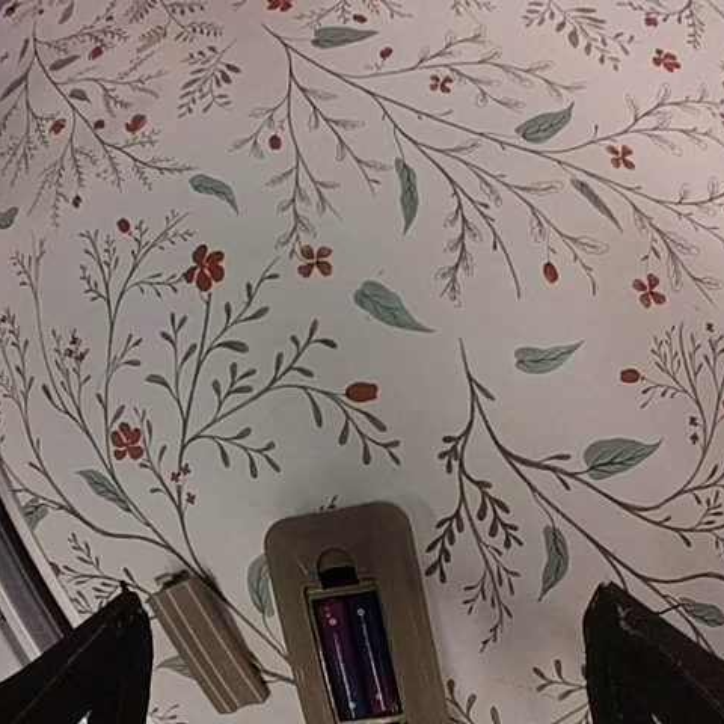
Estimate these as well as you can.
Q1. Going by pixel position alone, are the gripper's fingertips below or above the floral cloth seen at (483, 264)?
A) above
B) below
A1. B

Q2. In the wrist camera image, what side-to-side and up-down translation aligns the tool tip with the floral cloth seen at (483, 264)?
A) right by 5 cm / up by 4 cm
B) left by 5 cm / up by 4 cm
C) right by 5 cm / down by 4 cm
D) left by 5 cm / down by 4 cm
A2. A

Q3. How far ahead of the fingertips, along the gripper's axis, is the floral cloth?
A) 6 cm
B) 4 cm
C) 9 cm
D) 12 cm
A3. D

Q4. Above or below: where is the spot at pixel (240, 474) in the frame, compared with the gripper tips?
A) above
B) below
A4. A

